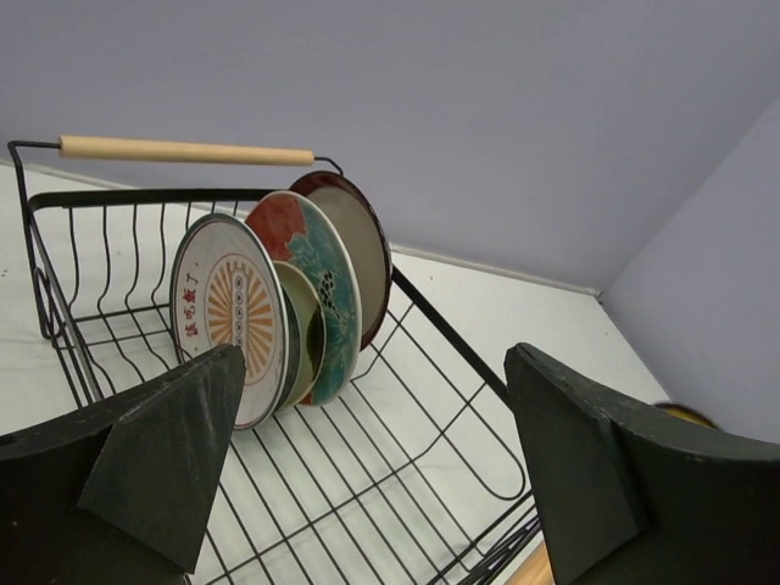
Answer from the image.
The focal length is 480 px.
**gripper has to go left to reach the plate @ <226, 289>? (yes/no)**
Yes

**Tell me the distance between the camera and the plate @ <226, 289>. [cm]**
44.5 centimetres

